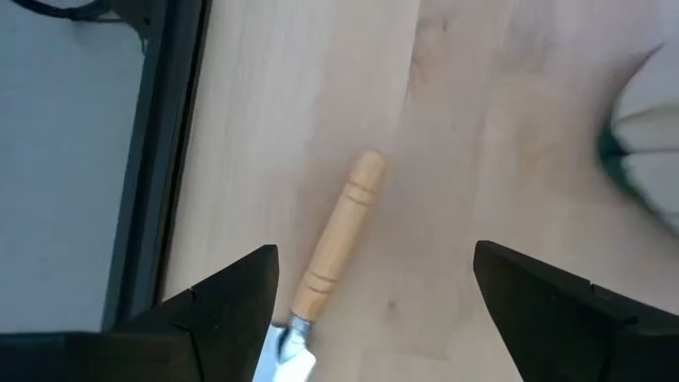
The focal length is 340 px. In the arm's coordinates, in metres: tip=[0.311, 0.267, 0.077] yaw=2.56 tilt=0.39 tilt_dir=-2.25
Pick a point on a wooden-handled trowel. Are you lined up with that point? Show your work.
Wooden-handled trowel: pixel (332, 249)
Going straight down, the gripper lands at: (358, 238)
Gap right in the picture ≈ -0.012 m
Gap up in the picture ≈ -0.005 m
Picture right, in the arm's axes = (cos(yaw), sin(yaw)) = (cos(2.56), sin(2.56)) = (-0.836, 0.549)
Picture up, in the arm's axes = (-sin(yaw), cos(yaw)) = (-0.549, -0.836)
Move = gap right * picture right + gap up * picture up = -0.012 * (-0.836, 0.549) + (-0.005) * (-0.549, -0.836) = (0.013, -0.002) m
Target = tip + move = (0.311, 0.267) + (0.013, -0.002) = (0.324, 0.265) m
Distance to move = sqrt(0.013^2 + (-0.002)^2) = 0.013 m
Lined up (within 0.02 m)? 0.013 < 0.02, so yes
